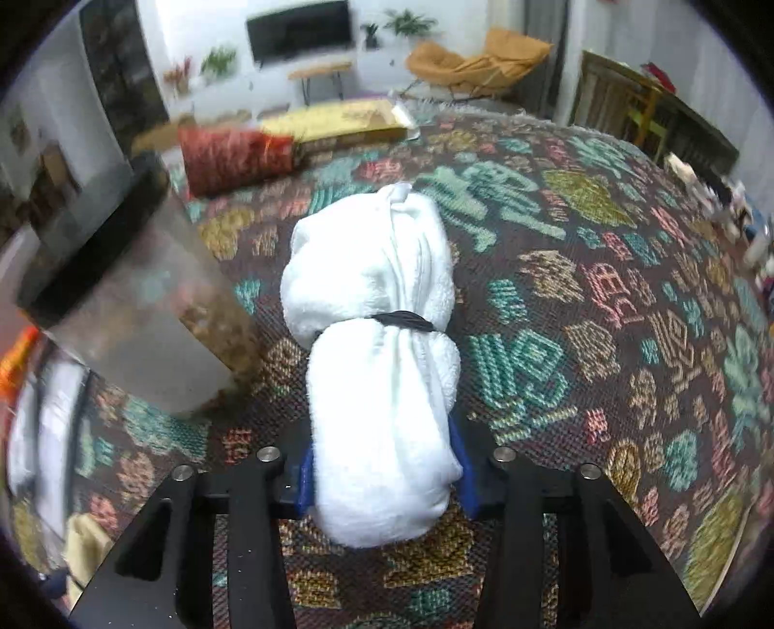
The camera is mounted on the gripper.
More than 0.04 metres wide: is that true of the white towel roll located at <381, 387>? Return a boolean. True
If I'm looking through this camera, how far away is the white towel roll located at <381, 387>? 8.7 centimetres.
